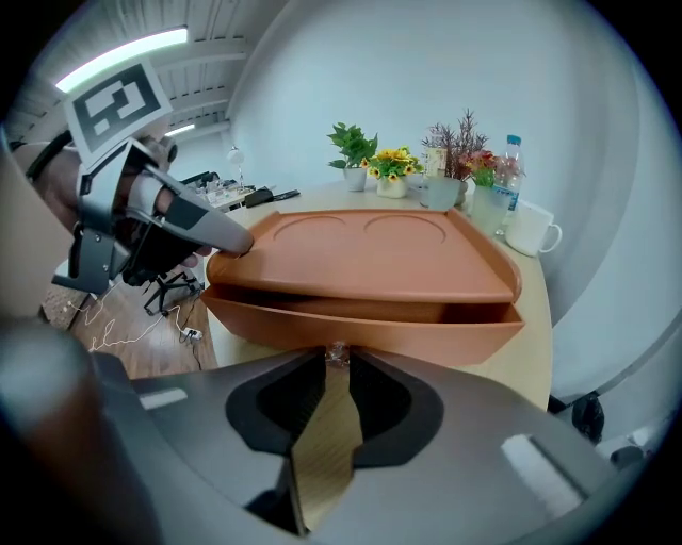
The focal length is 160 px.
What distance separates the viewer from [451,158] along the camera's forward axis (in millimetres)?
338

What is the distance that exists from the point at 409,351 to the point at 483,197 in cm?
33.2

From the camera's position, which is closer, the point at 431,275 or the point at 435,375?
the point at 435,375

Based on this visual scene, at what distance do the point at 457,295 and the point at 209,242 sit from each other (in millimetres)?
185

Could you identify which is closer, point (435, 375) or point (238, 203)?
point (435, 375)

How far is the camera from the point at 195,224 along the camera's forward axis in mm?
94

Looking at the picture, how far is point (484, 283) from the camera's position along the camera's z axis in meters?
0.093

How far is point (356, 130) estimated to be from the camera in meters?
0.512

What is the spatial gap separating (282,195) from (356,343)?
2.467 feet

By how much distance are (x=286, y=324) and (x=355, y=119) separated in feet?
4.415

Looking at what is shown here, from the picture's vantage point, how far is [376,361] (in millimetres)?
79

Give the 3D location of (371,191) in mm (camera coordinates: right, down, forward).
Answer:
(122, -319, 615)

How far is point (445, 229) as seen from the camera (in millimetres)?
139

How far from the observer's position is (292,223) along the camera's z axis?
0.187 metres

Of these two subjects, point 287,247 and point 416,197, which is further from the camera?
point 416,197

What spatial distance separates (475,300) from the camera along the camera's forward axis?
0.290 ft

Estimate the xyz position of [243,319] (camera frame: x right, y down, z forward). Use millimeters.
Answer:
(-85, 44, 123)

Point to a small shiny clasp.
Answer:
[338, 351]
